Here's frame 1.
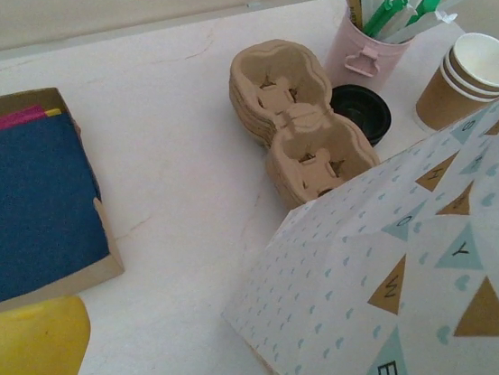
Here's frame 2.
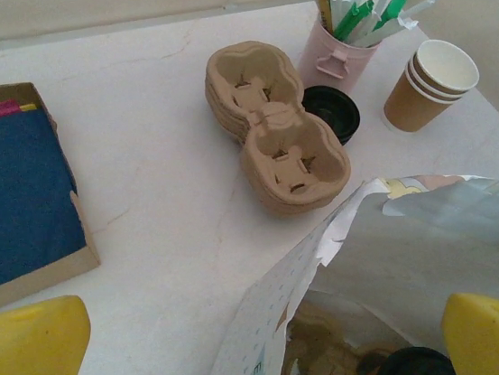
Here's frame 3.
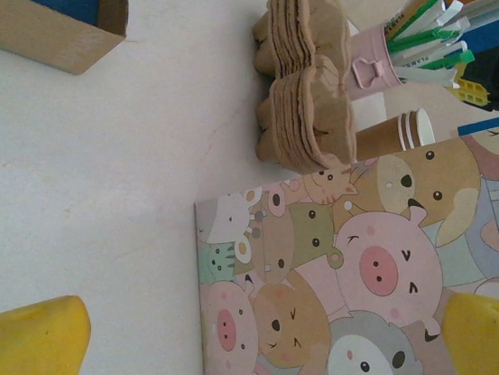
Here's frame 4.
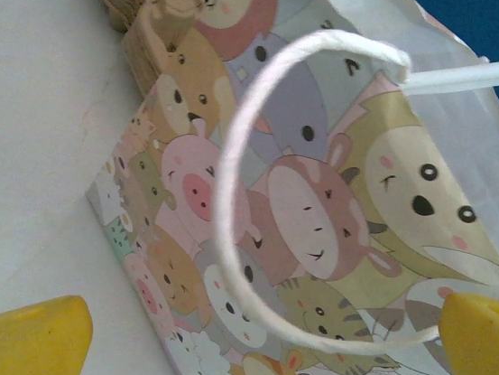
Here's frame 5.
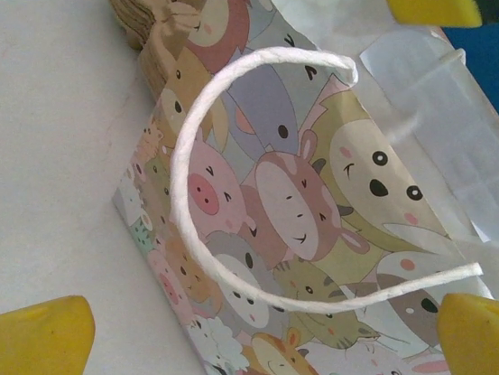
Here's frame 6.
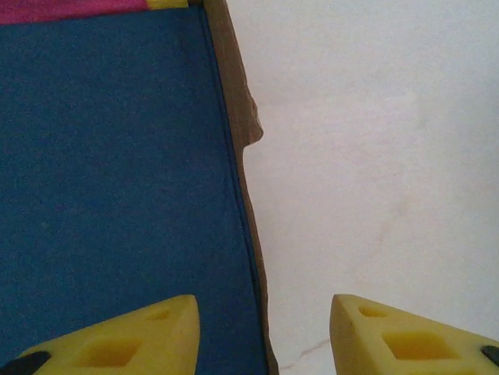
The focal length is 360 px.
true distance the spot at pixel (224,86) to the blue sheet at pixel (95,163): 5.8 centimeters
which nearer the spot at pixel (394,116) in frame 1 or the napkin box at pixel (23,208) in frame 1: the napkin box at pixel (23,208) in frame 1
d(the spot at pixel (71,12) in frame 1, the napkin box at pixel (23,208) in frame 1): 29.7 centimeters
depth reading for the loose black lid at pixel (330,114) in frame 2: 49.1 centimeters
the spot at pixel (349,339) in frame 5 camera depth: 17.0 centimeters
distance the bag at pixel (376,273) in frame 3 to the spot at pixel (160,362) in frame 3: 16.6 centimeters
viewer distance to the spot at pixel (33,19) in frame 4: 33.5 centimeters
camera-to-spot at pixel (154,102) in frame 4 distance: 18.8 centimeters
